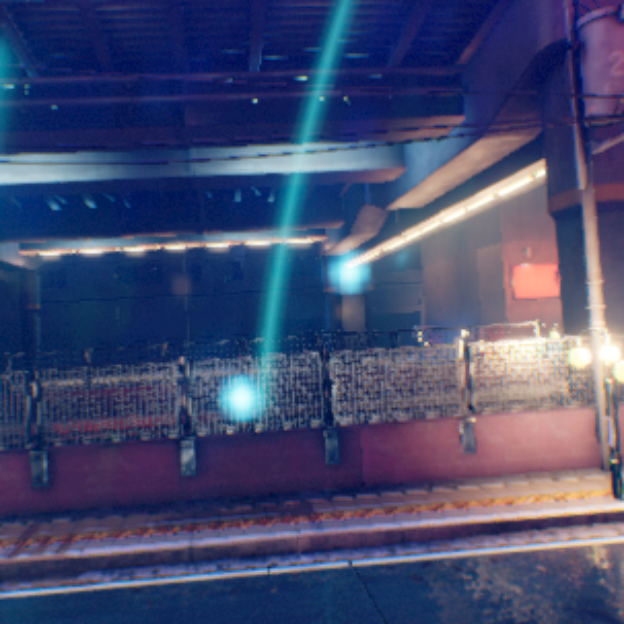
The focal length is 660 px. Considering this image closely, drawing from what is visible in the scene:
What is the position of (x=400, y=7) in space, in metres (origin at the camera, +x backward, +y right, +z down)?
(-14.45, 1.90, -6.69)

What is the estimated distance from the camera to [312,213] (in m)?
33.4

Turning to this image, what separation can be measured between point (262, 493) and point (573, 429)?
5.32 m

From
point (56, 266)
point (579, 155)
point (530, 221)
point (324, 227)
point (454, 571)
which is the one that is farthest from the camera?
point (56, 266)

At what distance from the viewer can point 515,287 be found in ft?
101

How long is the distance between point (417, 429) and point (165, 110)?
10.2m

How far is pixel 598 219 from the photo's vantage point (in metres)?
13.2

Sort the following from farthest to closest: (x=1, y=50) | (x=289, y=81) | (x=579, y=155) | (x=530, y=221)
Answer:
(x=530, y=221) > (x=289, y=81) > (x=1, y=50) > (x=579, y=155)

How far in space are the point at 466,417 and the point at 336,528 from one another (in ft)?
11.0

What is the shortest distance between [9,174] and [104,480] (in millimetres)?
14233

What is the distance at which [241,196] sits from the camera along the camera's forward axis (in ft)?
108

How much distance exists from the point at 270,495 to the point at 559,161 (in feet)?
29.2

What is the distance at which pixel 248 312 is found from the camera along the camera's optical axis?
54.1 metres

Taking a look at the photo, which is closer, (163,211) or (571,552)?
(571,552)

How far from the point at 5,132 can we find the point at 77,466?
947cm

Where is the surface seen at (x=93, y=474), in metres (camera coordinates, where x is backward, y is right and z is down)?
(-10.25, -3.47, 2.56)

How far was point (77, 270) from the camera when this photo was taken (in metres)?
52.0

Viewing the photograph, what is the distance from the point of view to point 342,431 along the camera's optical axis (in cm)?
1084

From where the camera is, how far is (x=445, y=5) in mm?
14552

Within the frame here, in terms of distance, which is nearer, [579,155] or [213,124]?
[579,155]

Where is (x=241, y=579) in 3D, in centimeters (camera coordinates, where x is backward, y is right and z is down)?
(-773, -84, 313)

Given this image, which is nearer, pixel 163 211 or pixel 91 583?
pixel 91 583

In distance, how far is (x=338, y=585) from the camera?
7446 mm
